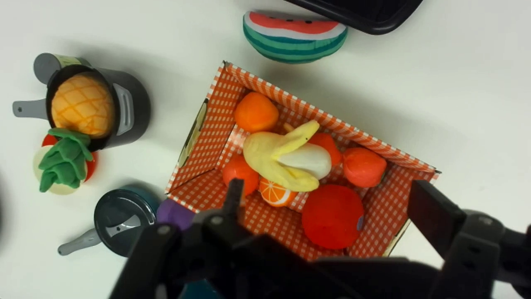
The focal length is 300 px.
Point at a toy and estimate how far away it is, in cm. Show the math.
Position in the image: (332, 216)
Endpoints: (329, 248), (335, 184)
Apparent size = √((335 − 329)² + (248 − 184)²) = 64 px
Actual size ≈ 8.5 cm
Depth = focal length × actual size ÷ apparent size = 300 × 8.5 ÷ 64 = 39.8 cm
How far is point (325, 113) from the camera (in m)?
0.32
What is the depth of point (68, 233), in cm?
54.2
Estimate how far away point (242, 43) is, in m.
0.43
